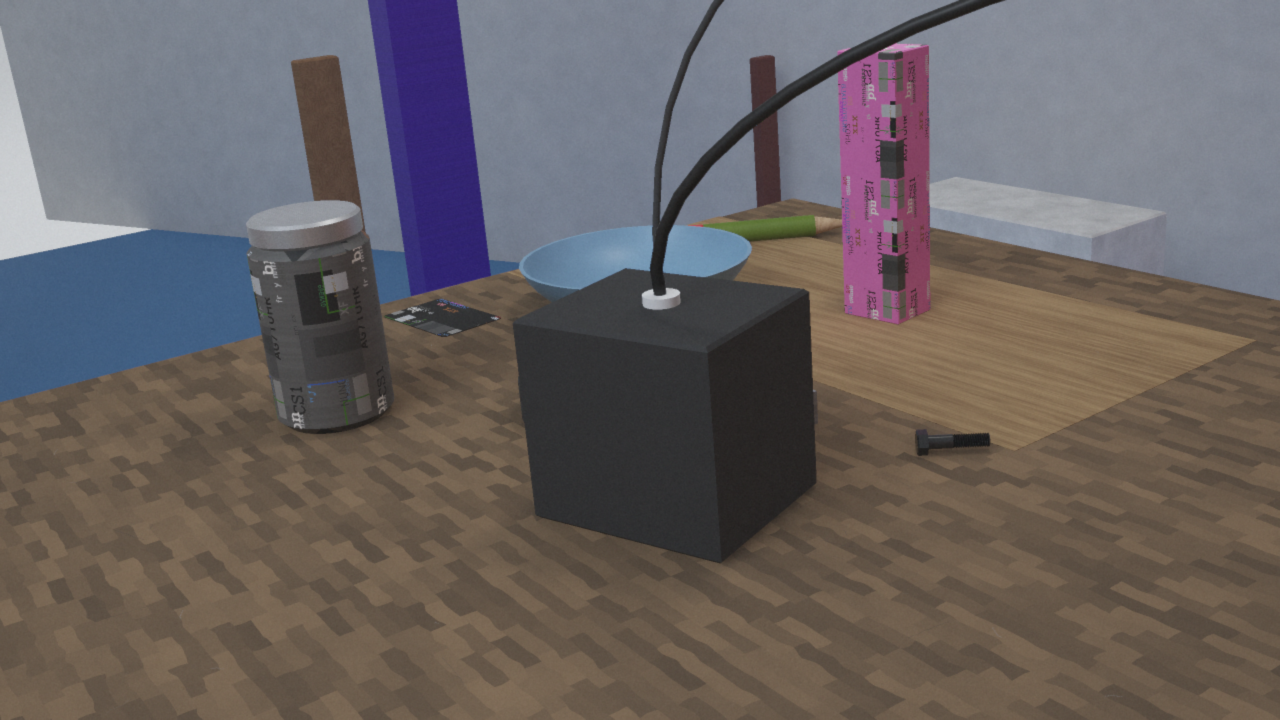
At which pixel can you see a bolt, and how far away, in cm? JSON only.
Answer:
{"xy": [948, 441], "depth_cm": 71.3}

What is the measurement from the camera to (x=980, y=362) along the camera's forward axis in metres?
0.84

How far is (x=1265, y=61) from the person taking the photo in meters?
2.96

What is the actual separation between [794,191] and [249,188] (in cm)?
217.4

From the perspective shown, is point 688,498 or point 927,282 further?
point 927,282

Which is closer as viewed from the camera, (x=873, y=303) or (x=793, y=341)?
(x=793, y=341)

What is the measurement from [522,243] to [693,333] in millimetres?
3664

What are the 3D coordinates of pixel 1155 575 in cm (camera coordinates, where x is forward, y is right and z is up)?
(58.2, 22.7, -9.5)

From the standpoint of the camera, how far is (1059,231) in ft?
8.43

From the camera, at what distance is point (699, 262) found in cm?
104.8

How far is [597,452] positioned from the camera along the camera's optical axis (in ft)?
2.11

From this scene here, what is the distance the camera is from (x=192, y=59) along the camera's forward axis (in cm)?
473.0

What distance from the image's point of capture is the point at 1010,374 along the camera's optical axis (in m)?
0.82

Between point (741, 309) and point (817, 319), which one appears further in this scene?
point (817, 319)

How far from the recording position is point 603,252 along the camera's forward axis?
107.0cm

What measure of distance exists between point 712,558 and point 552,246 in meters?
0.48

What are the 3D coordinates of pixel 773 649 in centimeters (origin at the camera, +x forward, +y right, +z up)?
(55.1, 5.6, -12.1)

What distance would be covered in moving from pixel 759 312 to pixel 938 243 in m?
0.53

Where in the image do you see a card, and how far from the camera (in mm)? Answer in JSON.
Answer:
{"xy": [442, 317], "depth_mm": 1021}
